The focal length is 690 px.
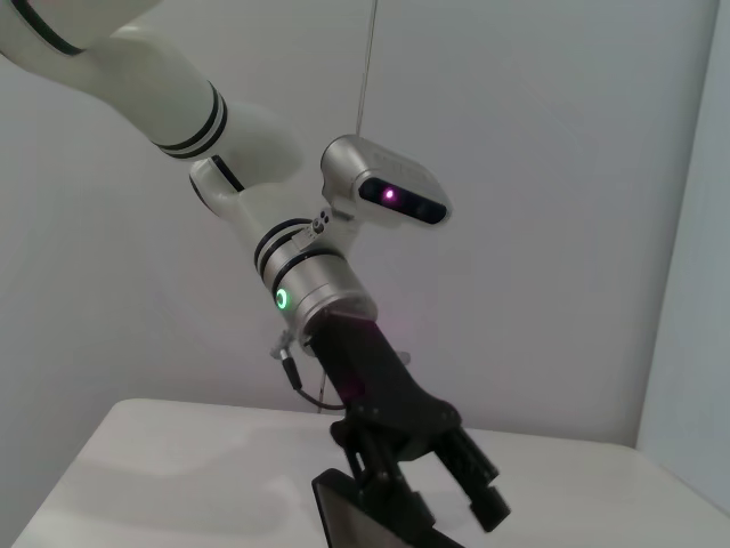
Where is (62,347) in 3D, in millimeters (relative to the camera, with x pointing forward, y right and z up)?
(723, -322, -74)

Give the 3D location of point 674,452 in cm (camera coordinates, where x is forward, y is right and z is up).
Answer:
(73.2, 31.7, -18.4)

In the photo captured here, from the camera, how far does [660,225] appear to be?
782 millimetres

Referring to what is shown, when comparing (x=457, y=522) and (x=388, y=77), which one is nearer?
(x=457, y=522)

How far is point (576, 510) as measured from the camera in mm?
623

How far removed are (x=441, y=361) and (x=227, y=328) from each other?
238 mm

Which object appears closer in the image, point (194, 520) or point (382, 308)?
point (194, 520)

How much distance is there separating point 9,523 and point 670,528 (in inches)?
26.40

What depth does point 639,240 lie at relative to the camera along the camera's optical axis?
78.2cm

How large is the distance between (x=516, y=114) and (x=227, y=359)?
403mm

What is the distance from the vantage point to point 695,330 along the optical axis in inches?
28.59

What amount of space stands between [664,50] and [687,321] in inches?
11.40

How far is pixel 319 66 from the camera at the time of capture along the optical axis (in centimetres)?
70.4

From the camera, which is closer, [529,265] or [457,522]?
[457,522]

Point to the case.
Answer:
[355, 520]

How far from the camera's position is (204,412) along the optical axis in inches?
27.45

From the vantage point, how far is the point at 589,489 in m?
0.675

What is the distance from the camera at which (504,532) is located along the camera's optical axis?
562mm
